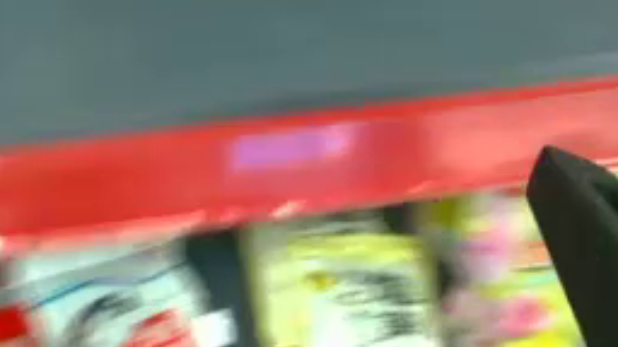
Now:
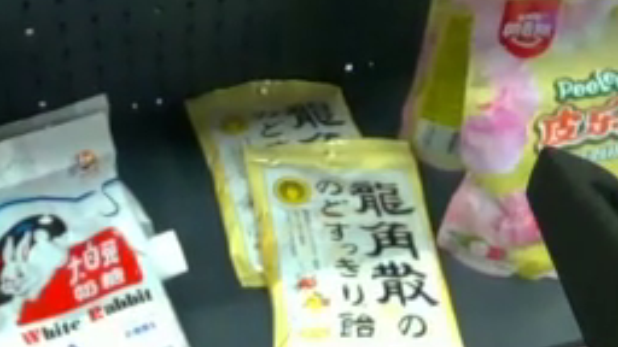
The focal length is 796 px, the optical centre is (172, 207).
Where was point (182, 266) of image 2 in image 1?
[232, 339]
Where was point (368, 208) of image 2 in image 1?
[380, 298]
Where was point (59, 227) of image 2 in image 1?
[127, 305]
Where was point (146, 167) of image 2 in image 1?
[196, 249]
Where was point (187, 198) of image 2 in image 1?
[230, 279]
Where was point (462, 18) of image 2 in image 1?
hidden
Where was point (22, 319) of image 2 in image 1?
out of view
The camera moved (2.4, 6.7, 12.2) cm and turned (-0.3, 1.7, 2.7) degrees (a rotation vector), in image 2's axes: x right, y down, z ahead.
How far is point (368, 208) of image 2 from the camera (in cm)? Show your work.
Same point in image 1: (380, 298)
Lens distortion: small
With the camera's turn undone = (380, 298) rotated by (0.3, -1.7, -2.7) degrees = (359, 284)
Disparity in y = 284 − 208 = 76 px
Pixels from centre = 284 − 207 = 77 px
Depth = (focal length × move down − pixels from centre × move ahead) ÷ disparity = (796 × 6.7 − 77 × 12.2) ÷ 76 = (5333.2 − 939.4) ÷ 76 = 4393.8 ÷ 76 = 57.8 cm
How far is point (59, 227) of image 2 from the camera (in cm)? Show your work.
Same point in image 1: (127, 305)
Lens distortion: small
With the camera's turn undone = (127, 305) rotated by (0.3, -1.7, -2.7) degrees = (108, 304)
Disparity in y = 304 − 227 = 77 px
Pixels from centre = 304 − 207 = 97 px
Depth = (focal length × move down − pixels from centre × move ahead) ÷ disparity = (796 × 6.7 − 97 × 12.2) ÷ 77 = (5333.2 − 1183.4) ÷ 77 = 4149.8 ÷ 77 = 53.9 cm
